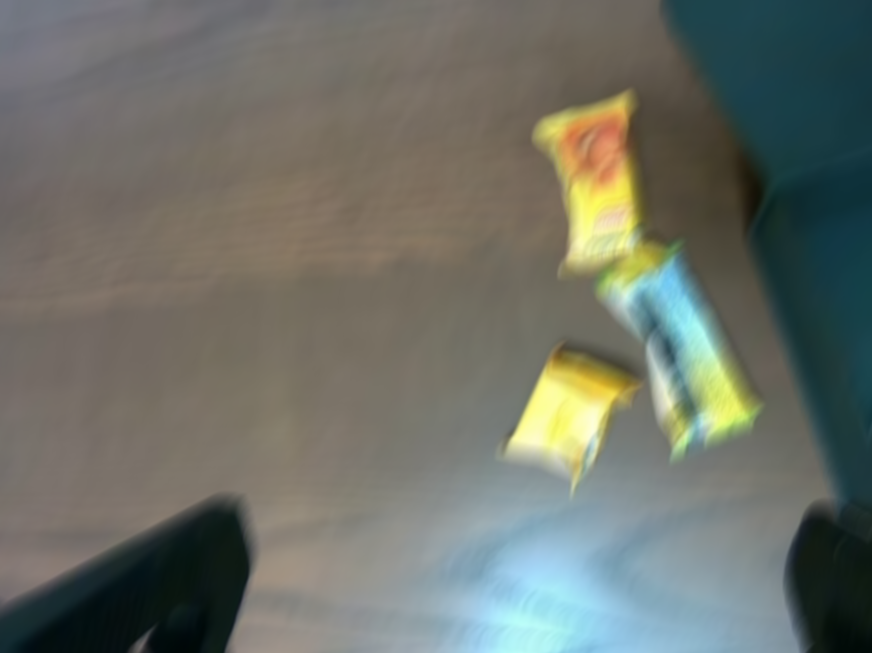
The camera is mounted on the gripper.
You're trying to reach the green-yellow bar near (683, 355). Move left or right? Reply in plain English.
Hmm, right.

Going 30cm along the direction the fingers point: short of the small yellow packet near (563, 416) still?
No

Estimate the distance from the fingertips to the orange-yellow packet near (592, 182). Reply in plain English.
The fingertips are 31.5cm from the orange-yellow packet near (592, 182).

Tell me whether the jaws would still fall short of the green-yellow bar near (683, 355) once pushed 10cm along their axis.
Yes

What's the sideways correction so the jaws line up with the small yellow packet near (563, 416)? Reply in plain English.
About 3.0cm right.

